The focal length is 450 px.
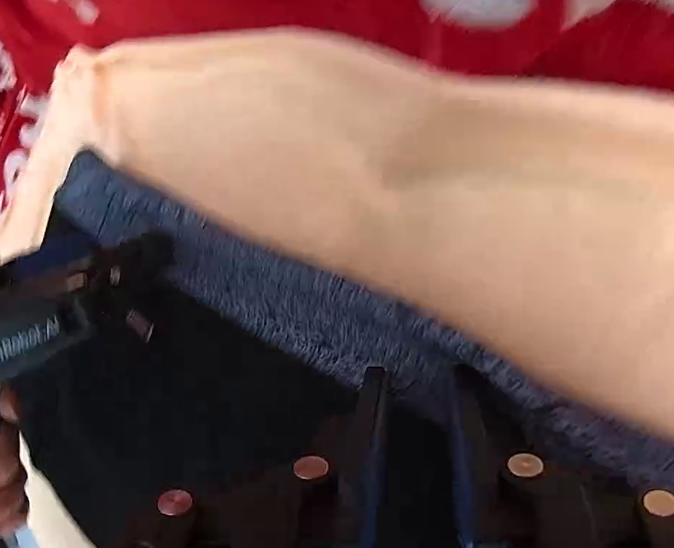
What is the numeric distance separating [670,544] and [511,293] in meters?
0.092

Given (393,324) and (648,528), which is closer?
(648,528)

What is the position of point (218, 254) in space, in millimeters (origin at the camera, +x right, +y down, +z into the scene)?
(-46, -7, 170)

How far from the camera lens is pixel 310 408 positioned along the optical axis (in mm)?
152

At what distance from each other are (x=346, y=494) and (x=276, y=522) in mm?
15

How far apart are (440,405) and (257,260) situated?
8.1 cm

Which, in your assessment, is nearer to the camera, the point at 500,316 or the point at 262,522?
the point at 262,522

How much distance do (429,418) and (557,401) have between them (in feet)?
0.123

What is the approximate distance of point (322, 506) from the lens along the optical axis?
0.070 meters

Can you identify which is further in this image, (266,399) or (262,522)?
(266,399)

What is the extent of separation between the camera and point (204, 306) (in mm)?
177

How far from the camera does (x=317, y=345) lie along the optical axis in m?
0.147

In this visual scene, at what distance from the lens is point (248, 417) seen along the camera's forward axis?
16.2 cm

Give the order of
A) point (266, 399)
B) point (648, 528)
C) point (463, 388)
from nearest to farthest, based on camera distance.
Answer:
point (648, 528) < point (463, 388) < point (266, 399)

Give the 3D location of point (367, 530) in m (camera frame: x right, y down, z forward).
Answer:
(0.004, 0.042, 0.065)

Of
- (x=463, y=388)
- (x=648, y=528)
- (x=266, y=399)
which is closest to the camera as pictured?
(x=648, y=528)

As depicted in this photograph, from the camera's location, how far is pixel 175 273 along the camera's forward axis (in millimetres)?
191

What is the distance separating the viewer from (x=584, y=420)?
0.095m

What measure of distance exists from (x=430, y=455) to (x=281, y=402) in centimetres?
6.0

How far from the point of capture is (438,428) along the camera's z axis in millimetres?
120

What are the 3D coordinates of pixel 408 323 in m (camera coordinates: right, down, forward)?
(0.021, 0.015, 0.129)

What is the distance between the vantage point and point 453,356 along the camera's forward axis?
12.0cm
